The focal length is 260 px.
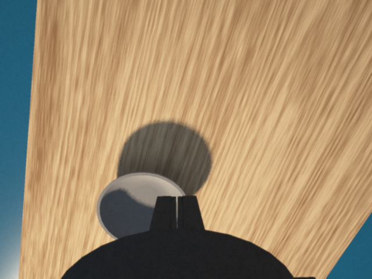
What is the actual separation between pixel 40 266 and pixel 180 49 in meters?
0.295

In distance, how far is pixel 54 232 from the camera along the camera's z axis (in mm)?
289

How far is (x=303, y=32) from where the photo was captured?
0.219 metres

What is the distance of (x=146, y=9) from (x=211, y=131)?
0.389 ft

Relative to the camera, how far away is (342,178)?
0.279 meters

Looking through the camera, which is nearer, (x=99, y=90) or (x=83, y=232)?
(x=99, y=90)

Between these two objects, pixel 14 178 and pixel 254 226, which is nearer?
pixel 14 178

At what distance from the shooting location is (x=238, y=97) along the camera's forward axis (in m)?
0.239

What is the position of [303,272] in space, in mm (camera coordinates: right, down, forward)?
(151, 170, 334)

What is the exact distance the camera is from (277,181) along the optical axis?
277 mm

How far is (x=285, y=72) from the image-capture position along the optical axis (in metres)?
0.232

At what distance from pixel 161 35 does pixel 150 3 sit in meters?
0.024

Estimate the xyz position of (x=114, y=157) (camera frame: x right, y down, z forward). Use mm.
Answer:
(-70, 18, 256)

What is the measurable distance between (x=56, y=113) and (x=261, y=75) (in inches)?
7.38

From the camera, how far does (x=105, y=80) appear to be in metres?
0.227

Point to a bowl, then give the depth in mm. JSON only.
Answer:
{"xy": [133, 202], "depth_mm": 273}

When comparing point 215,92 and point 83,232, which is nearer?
point 215,92

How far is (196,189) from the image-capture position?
0.905 feet
